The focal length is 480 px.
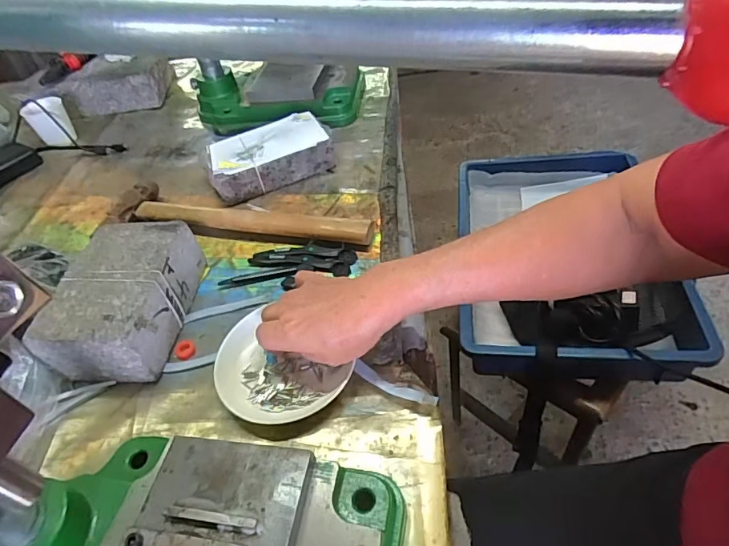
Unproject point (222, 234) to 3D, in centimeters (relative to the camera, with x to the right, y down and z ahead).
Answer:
(-16.2, -4.3, 54.4)

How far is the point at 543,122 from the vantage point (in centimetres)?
153.2

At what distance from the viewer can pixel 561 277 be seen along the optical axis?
0.330m

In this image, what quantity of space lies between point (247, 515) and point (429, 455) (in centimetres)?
13.0

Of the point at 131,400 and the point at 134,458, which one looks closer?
the point at 134,458

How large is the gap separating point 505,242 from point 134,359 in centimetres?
31.0

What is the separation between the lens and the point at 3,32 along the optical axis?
0.437ft

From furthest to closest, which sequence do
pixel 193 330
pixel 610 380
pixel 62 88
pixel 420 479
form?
pixel 62 88 > pixel 610 380 > pixel 193 330 > pixel 420 479

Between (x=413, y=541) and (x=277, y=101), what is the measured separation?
0.572m

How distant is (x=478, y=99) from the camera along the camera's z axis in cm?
167.2

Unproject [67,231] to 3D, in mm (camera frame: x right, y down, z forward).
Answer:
(-367, -51, 591)

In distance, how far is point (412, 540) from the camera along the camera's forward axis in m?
0.307

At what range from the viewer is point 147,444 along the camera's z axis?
0.357 meters

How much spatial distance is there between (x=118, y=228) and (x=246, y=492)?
0.314 metres

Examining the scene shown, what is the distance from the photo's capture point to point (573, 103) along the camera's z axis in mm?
1569

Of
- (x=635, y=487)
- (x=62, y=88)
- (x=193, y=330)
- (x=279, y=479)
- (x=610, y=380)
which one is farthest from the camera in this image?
(x=62, y=88)

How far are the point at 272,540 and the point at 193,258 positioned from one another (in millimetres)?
292

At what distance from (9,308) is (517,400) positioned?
0.923 meters

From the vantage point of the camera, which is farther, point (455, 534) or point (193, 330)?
point (193, 330)

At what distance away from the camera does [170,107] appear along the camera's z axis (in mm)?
812

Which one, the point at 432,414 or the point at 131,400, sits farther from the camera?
the point at 131,400

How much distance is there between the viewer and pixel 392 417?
14.45 inches

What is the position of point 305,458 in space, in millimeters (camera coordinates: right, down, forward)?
(-38, 118, 305)
